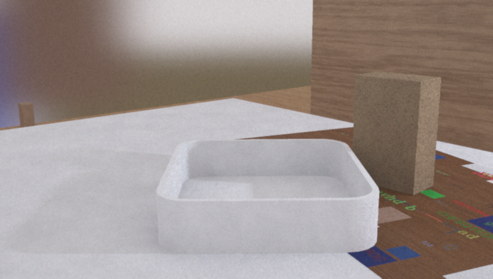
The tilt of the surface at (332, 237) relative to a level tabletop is 90 degrees.
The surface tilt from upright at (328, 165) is 0 degrees.
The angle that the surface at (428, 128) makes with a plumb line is 0 degrees.
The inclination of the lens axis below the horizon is 14 degrees.
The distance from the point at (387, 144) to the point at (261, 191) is 0.16 m.
